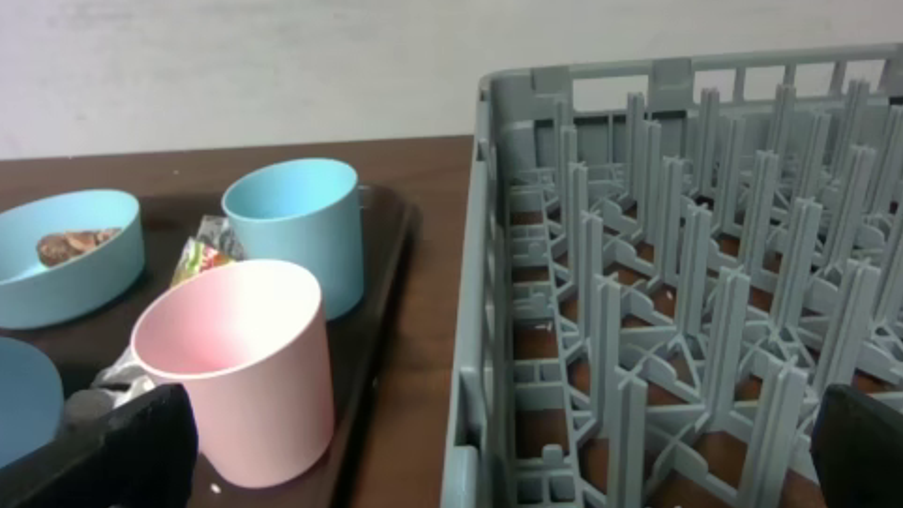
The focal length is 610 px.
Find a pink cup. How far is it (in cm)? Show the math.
Pixel: (227, 338)
Edge pixels: (196, 276), (320, 454)
Span in the image = √((320 − 196)² + (454 − 276)²) = 217 px
Actual span ≈ 10.0 cm
Depth = focal length × actual span / span in the image = 610 × 10.0 / 217 = 28.1 cm
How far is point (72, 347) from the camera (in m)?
0.371
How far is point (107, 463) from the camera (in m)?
0.072
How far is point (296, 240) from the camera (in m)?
0.332
